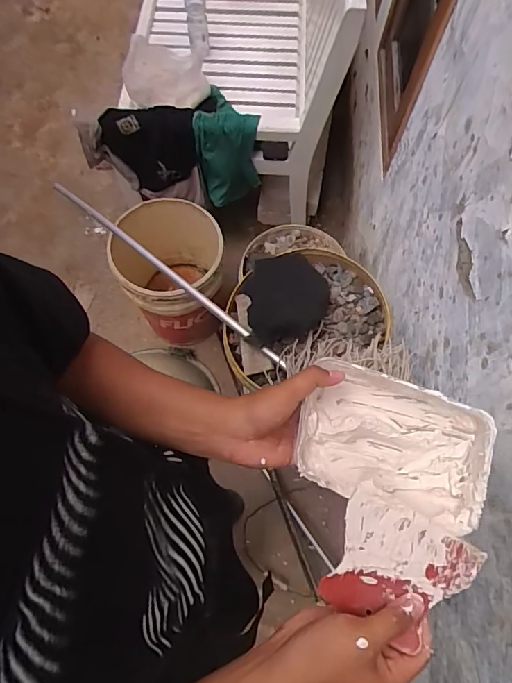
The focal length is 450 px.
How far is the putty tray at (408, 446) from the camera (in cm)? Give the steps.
Edge pixels: (300, 414), (488, 478)
True size ≈ 18.1 cm
Size in the image = √((488 − 300)² + (478 − 414)²) = 199 px
Distance from the camera = focal length × true size ÷ size in the image = 450 × 18.1 ÷ 199 = 40.9 cm
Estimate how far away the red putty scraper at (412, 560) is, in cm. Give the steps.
Edge pixels: (347, 502), (475, 577)
True size ≈ 13.0 cm
Size in the image = √((475 − 347)² + (577 − 502)²) = 148 px
Distance from the camera = focal length × true size ÷ size in the image = 450 × 13.0 ÷ 148 = 39.5 cm
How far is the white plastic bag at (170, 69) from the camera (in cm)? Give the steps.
Edge pixels: (123, 83), (209, 83)
True size ≈ 26.3 cm
Size in the image = 209 − 123 = 86 px
Distance from the camera = focal length × true size ÷ size in the image = 450 × 26.3 ÷ 86 = 137.6 cm
